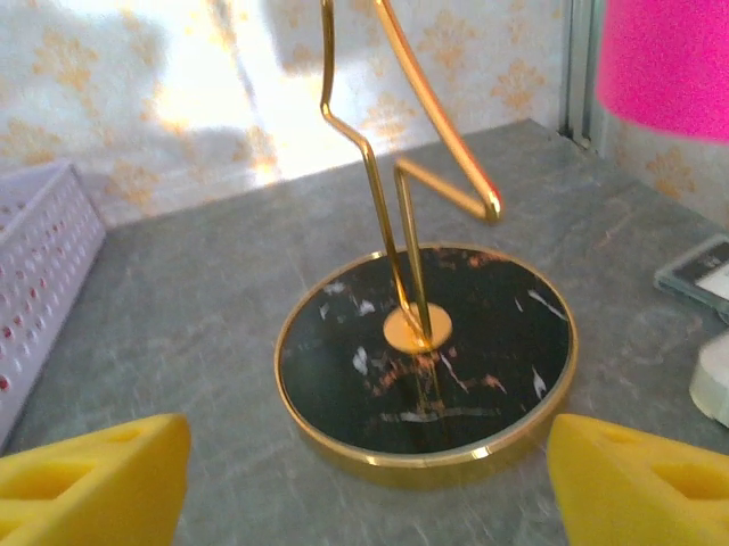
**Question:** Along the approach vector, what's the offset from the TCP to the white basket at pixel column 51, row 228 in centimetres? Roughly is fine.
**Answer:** 26

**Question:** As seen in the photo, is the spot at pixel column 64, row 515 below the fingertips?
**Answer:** yes

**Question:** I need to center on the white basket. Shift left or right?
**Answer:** left

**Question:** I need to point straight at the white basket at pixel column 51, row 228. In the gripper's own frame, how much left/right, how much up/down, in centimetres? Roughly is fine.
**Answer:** 25 to the left, then 5 down

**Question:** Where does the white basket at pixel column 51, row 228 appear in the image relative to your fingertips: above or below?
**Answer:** above

